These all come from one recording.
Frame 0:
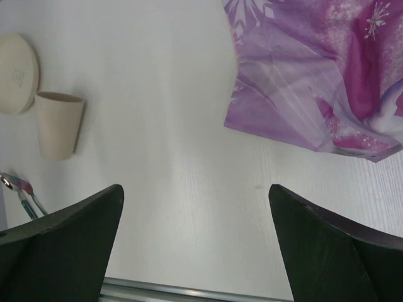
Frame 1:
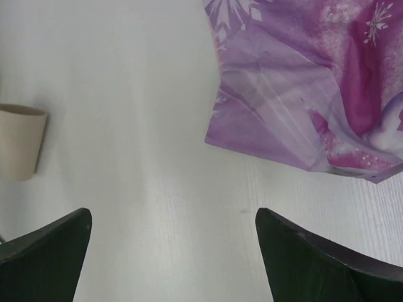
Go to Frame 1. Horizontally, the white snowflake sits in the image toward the right.
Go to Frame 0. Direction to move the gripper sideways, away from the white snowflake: left.
